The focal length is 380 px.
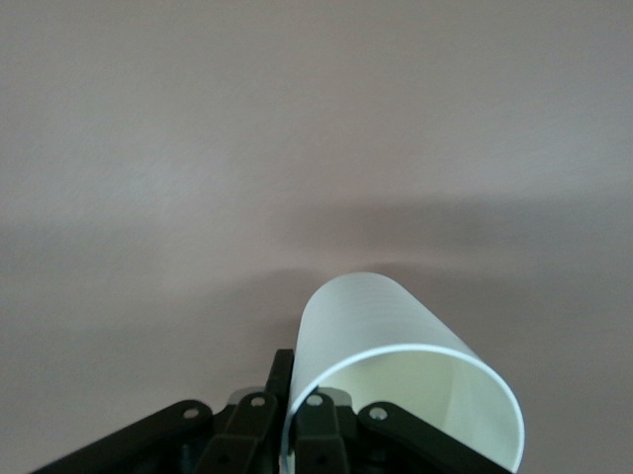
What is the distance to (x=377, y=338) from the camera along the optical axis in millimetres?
121

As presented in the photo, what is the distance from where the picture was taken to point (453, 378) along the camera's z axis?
0.172 metres

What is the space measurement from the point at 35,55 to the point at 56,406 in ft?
0.703

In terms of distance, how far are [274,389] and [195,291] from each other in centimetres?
12.5

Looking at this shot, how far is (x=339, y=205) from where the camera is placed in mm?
234

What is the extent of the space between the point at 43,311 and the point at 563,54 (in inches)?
13.96

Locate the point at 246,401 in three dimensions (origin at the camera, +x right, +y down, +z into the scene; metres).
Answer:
(-0.023, 0.050, 0.119)

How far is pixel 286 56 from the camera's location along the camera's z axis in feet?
0.736

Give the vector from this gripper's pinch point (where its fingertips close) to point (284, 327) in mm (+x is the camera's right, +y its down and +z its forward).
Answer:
(-12, -8, 77)

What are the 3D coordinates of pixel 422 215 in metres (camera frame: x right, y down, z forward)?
(0.064, -0.016, 0.236)

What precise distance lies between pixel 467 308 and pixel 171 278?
0.186 metres

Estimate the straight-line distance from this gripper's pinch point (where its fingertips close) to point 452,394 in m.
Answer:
0.069

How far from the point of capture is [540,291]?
24.3cm

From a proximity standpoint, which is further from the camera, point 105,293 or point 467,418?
point 105,293

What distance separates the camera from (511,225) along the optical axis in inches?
9.38

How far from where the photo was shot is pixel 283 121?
0.228 m

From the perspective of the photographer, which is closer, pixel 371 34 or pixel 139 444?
pixel 139 444

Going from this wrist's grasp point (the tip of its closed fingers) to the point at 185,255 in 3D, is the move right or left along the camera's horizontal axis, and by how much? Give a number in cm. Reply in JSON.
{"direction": "left", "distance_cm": 7.2}

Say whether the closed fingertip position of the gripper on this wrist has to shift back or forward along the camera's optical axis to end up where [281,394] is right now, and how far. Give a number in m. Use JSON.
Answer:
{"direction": "back", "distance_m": 0.034}

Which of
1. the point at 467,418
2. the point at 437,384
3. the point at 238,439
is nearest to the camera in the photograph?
the point at 238,439

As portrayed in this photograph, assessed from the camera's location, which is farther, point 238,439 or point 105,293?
point 105,293

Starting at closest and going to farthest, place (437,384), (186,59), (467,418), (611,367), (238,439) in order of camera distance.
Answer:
(238,439) < (467,418) < (437,384) < (186,59) < (611,367)

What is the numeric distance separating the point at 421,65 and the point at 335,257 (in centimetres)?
12.6

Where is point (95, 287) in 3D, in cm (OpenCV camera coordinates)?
(-13.9, 2.9, 23.5)

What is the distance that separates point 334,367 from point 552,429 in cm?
22.2

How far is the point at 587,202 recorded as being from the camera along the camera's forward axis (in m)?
0.238

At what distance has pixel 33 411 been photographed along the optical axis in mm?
243
